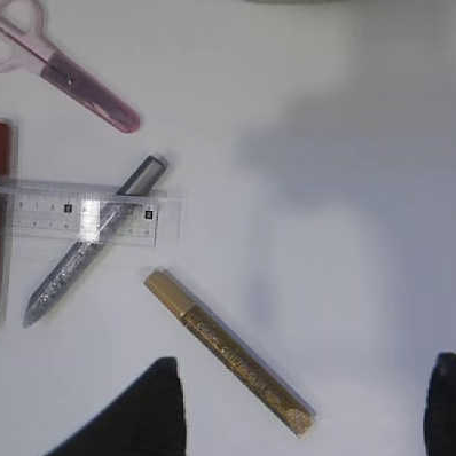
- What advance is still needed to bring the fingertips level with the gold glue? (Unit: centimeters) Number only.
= 17.8
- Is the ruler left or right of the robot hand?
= left
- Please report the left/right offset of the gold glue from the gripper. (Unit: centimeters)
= 3.9 left
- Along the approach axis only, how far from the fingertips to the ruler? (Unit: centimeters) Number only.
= 22.7
